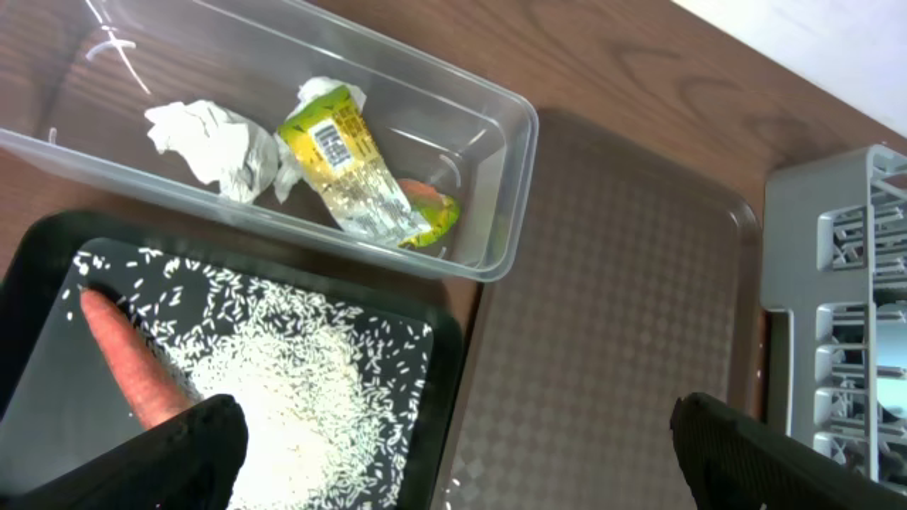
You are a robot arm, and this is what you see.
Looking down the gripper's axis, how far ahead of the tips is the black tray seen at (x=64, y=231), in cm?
roughly 19.9 centimetres
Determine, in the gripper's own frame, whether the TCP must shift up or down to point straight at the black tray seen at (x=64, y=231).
down
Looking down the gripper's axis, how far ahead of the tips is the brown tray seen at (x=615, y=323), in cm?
roughly 28.9 centimetres
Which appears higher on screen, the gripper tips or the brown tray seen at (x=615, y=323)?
the brown tray seen at (x=615, y=323)
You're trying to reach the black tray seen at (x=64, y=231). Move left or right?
left
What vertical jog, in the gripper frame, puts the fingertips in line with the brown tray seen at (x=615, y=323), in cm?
down 17.5 centimetres
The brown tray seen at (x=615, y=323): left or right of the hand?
right
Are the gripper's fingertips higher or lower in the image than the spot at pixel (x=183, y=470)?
higher
